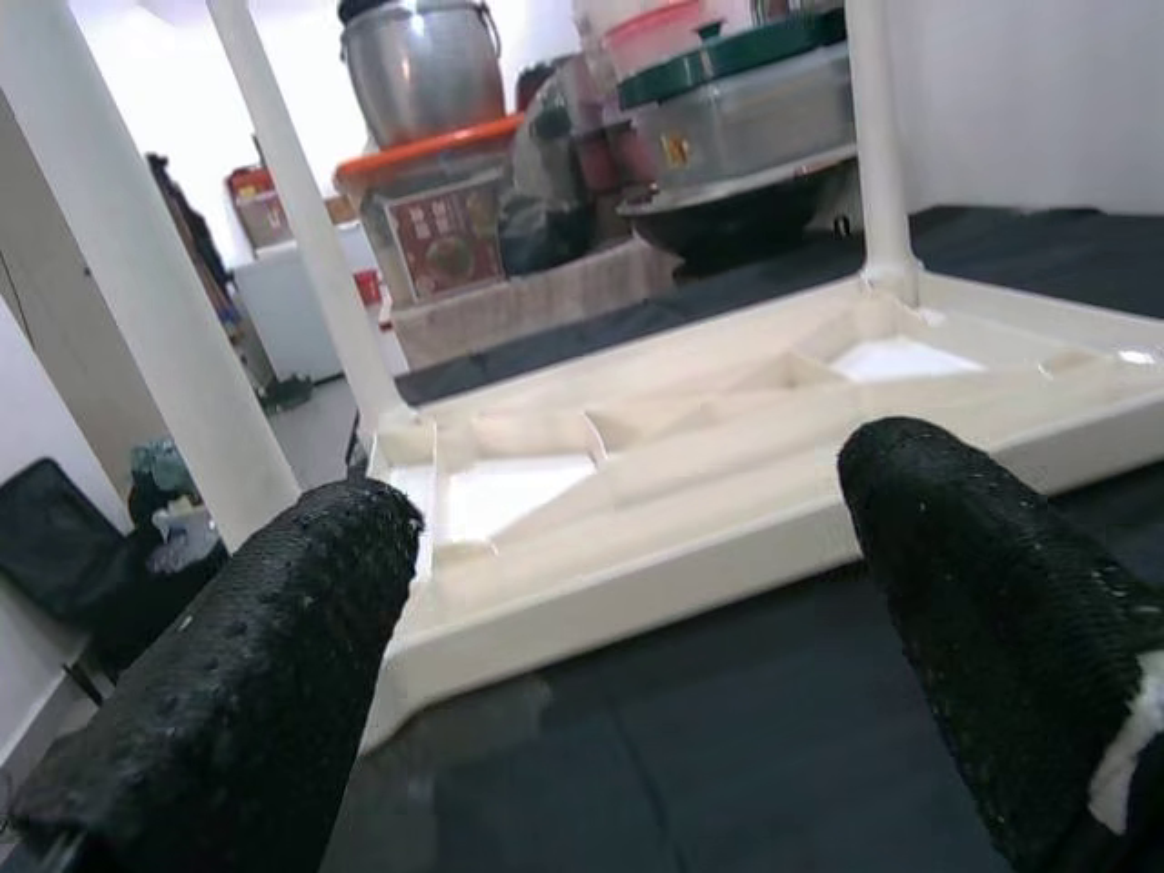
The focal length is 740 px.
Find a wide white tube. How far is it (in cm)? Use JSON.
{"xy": [99, 177], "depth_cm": 21.5}
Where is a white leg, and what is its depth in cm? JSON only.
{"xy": [892, 264], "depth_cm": 64.3}
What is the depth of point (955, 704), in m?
0.08
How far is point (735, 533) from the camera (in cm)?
31.6
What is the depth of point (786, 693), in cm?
27.7
